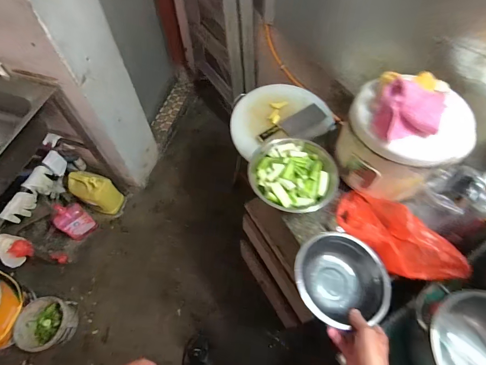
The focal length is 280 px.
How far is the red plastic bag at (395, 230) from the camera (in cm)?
67.9
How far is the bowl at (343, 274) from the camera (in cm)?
59.0
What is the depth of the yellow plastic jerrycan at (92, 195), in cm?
149.7
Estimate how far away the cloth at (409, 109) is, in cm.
58.4
